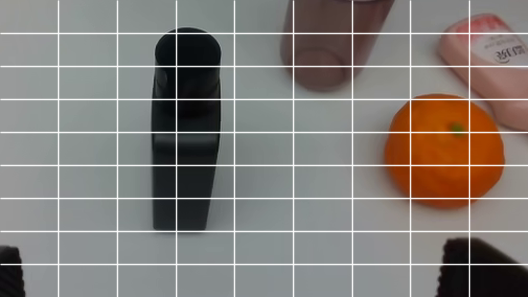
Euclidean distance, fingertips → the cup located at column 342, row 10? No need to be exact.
11 in
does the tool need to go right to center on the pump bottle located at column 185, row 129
no
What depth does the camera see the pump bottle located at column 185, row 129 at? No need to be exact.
12 in
